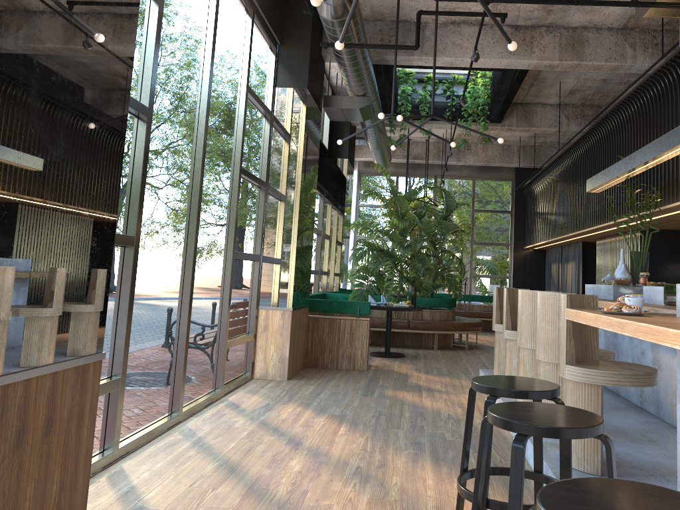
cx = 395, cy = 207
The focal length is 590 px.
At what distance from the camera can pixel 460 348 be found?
405 inches

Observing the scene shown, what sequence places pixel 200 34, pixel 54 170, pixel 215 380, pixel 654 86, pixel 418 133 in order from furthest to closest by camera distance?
pixel 418 133 > pixel 654 86 > pixel 215 380 > pixel 200 34 > pixel 54 170

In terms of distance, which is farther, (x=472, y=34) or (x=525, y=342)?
(x=472, y=34)

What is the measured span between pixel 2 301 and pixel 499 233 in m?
13.4

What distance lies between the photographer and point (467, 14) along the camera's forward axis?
553 centimetres

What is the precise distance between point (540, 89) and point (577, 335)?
277 inches

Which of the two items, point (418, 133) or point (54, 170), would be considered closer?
point (54, 170)

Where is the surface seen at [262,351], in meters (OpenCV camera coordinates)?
(-1.46, 1.57, 6.44)

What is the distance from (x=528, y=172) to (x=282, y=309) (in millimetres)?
9557

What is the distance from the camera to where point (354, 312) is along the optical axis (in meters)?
7.48

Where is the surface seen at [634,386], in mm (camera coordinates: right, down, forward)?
(1296, 969, 3203)

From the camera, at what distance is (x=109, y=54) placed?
2525 millimetres

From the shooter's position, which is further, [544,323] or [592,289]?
[592,289]

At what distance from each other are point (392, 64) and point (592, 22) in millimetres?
2614

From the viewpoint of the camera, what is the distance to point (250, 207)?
20.4ft

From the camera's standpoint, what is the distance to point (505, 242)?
48.2 ft

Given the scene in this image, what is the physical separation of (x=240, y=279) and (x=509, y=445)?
312 cm

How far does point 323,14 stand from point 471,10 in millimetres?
2446

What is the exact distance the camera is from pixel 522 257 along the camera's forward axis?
1440 centimetres

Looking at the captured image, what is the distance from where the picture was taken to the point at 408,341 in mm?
10207

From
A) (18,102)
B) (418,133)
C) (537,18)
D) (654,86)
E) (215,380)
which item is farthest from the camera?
(418,133)

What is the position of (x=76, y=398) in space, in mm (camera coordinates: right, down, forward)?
(-1295, 772, 2392)

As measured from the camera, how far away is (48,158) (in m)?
2.15
